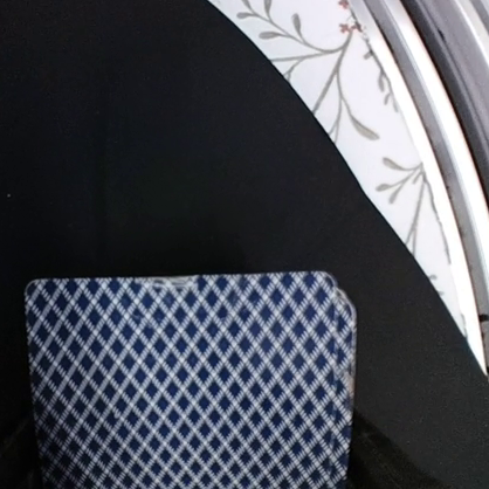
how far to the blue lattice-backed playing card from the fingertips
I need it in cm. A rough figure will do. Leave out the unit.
3
